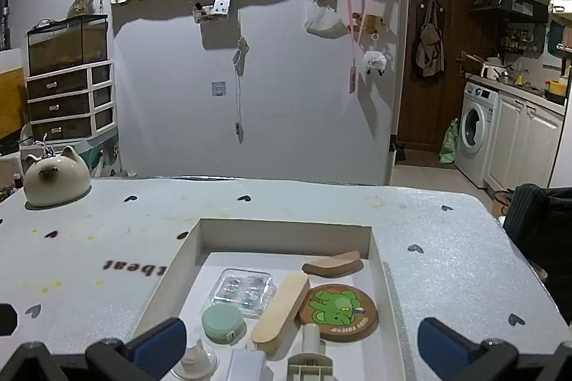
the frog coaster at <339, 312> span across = 0.095 m
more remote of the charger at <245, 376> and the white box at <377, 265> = the white box
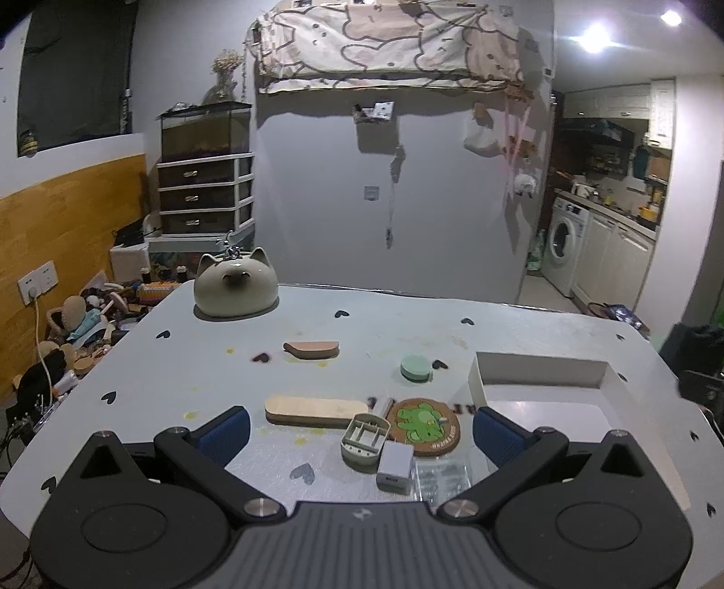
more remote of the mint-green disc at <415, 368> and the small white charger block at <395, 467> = the mint-green disc
